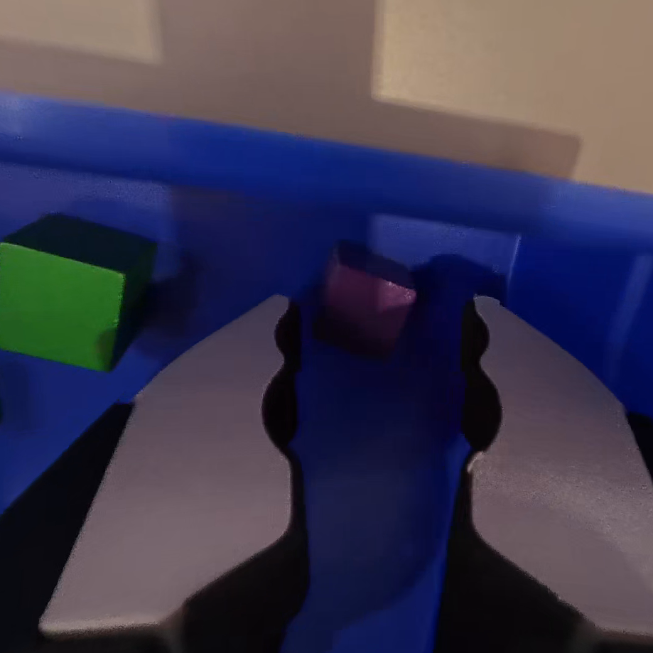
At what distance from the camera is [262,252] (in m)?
0.151

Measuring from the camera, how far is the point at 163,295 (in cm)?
15.5

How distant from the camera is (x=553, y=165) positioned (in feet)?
0.473

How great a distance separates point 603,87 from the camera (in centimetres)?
13.7

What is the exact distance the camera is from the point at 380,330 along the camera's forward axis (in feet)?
0.455

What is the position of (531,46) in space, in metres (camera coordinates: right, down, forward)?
(0.049, -0.066, 0.133)

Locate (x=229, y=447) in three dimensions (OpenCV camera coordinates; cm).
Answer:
(-1.4, 1.8, 8.6)

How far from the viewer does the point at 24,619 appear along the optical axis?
64 mm

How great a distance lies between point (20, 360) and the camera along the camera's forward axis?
0.535 ft

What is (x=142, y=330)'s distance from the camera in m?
0.160

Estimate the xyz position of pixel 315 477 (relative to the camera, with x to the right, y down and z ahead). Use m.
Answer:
(-0.002, 0.048, 0.180)

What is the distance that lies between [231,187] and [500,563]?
0.170 feet

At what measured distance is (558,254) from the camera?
0.130m
